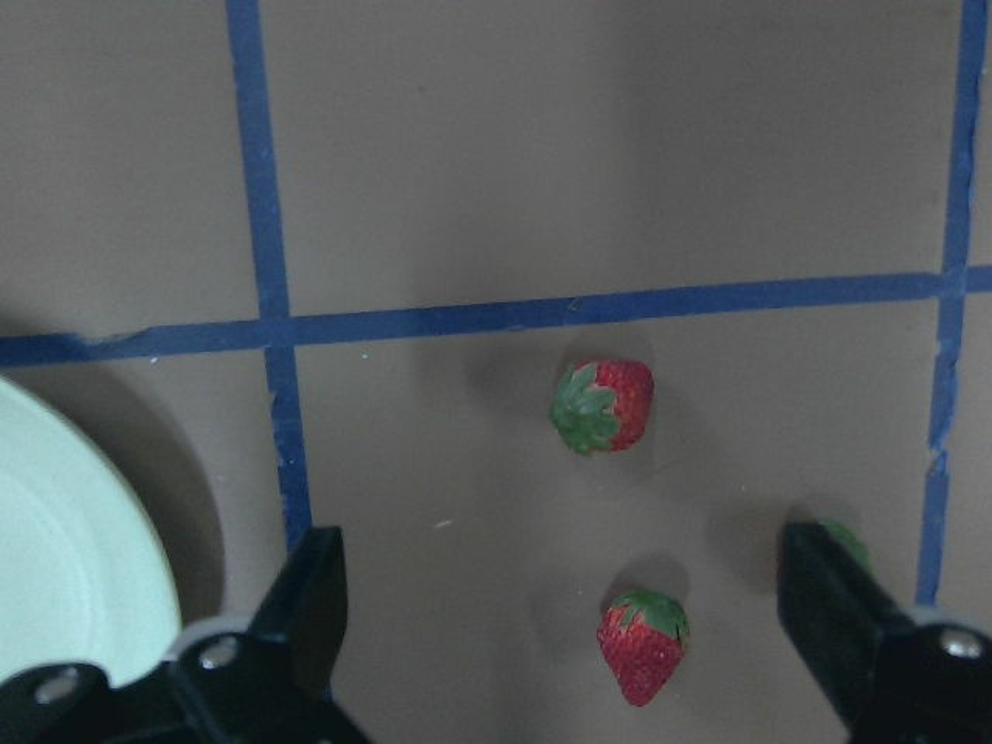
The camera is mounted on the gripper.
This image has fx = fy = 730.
width of the plump red strawberry at (642, 634): 29 millimeters
